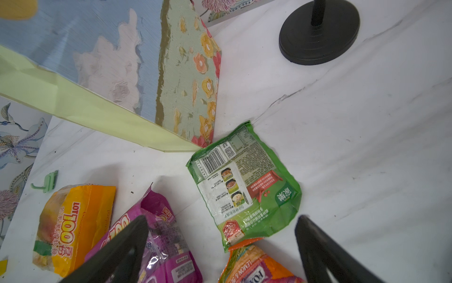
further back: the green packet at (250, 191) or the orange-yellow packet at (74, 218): The orange-yellow packet.
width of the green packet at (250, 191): 0.123 m.
